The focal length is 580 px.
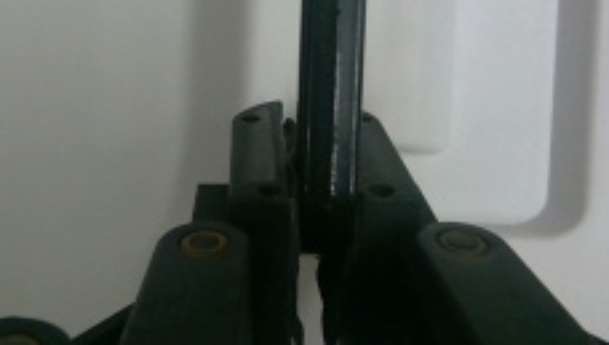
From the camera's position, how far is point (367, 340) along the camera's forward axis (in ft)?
0.283

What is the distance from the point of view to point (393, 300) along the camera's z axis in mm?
85

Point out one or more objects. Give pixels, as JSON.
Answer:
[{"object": "handle bar", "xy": [335, 12]}]

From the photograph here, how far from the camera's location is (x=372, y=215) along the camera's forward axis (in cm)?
8.3

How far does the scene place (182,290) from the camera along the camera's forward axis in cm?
6.7

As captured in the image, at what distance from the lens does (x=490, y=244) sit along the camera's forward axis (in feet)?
0.257

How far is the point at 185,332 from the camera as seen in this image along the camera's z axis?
6.0cm
